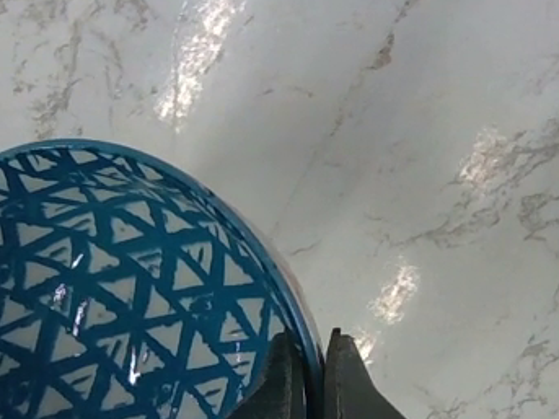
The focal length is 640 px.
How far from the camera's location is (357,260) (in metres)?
0.25

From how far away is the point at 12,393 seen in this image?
0.580ft

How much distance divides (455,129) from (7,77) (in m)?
0.17

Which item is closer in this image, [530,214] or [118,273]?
[118,273]

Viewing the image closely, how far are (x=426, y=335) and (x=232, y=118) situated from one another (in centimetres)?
11.3

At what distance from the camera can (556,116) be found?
219 mm

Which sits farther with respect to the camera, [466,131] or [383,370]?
[383,370]

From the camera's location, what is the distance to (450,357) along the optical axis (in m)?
0.25

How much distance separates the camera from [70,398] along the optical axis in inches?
7.16

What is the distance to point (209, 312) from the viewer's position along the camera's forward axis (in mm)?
182

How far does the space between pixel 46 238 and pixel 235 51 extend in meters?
0.10

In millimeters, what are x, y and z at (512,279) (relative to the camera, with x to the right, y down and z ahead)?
(89, 27, 235)

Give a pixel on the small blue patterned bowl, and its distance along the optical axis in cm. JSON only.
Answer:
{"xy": [85, 300], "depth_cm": 18.4}

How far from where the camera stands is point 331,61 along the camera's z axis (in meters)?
0.23

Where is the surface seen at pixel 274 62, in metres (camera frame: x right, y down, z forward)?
(-0.001, -0.052, 0.234)

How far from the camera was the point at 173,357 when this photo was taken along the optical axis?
7.30 inches

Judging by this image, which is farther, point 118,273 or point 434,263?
point 434,263

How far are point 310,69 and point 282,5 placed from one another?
2.3 centimetres
